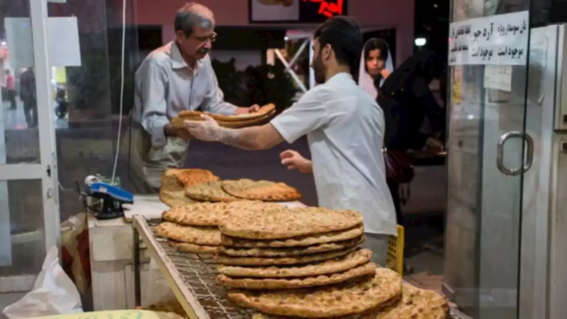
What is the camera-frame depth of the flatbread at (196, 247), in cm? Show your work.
Edge pixels: (168, 242), (219, 249)
Physical size across the line of sight ~ 11.6 cm
Size in the image = sqrt((219 - 168)**2 + (249 - 242)**2) = 51 px
Focal length ~ 590 px
Distance from the camera = focal length * physical size / size in the image = 590 * 11.6 / 51 = 134.2 cm
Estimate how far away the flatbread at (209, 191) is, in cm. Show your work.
Edge pixels: (190, 197), (237, 197)
Physical size across the line of sight ~ 15.0 cm
Size in the image = 237 - 190 = 47 px
Distance from the camera = focal length * physical size / size in the image = 590 * 15.0 / 47 = 188.3 cm
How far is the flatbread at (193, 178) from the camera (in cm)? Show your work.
Edge pixels: (161, 179), (219, 179)
Physical size across the line of sight ~ 20.6 cm
Size in the image = 219 - 161 = 58 px
Distance from the camera = focal length * physical size / size in the image = 590 * 20.6 / 58 = 209.6 cm
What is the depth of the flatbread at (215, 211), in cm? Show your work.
Edge pixels: (163, 212), (282, 206)
Physical size across the line of sight ~ 30.0 cm
Size in the image = sqrt((282 - 163)**2 + (212 - 206)**2) = 119 px
Distance from the camera = focal length * physical size / size in the image = 590 * 30.0 / 119 = 148.7 cm
